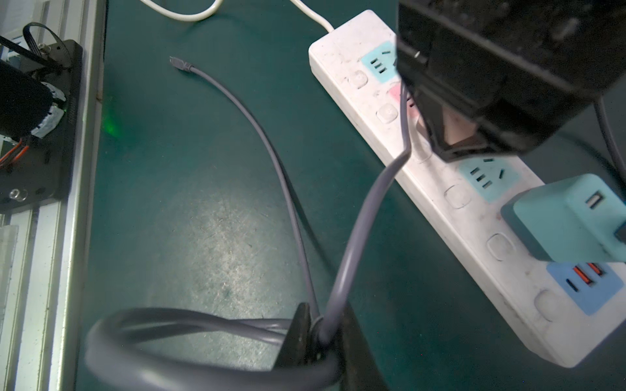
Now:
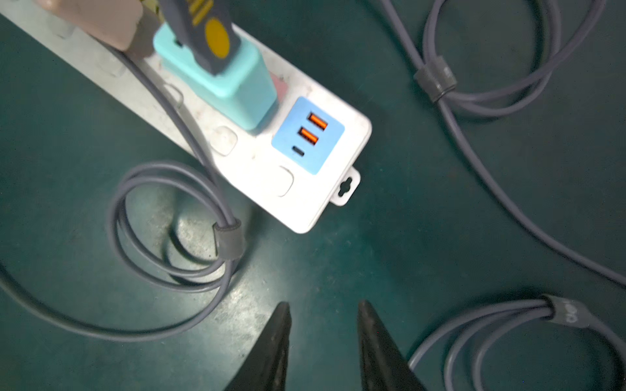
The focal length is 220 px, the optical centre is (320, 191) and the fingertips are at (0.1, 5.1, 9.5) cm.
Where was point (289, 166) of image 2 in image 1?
[561, 295]
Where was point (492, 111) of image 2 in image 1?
out of view
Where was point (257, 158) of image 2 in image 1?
[531, 276]
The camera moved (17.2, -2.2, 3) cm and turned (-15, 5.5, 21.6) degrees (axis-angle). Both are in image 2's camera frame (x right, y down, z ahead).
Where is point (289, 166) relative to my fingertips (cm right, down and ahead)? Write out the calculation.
Match in image 1: (561, 295)
Lens distortion: small
Corrected for the turn = (561, 295) rotated by (15, -5.5, -21.6) degrees = (521, 148)
Shift in x = 521 − 289 = 232 px
Pixels from centre = 521 − 320 = 201 px
Depth = (focal length × move right − pixels from centre × move ahead) ÷ shift = (220 × 17.2 − 201 × 3) ÷ 232 = (3784 − 603) ÷ 232 = 3181 ÷ 232 = 13.7 cm
Right of the camera ≈ -1.9 cm
Down from the camera ≈ -1.4 cm
Offset = (right, down, depth) − fingertips = (-1.9, -1.4, 13.7) − (0.1, 5.1, 9.5) = (-2.0, -6.5, 4.2) cm
Between the fingers? no
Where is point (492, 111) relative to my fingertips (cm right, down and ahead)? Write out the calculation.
Match in image 1: out of view, so can't triangulate
Depth ≈ 15.2 cm
Right of the camera ≈ 11.8 cm
Down from the camera ≈ -5.1 cm
Offset = (right, down, depth) − fingertips = (11.8, -5.1, 15.2) − (0.1, 5.1, 9.5) = (11.7, -10.2, 5.7) cm
Between the fingers? no
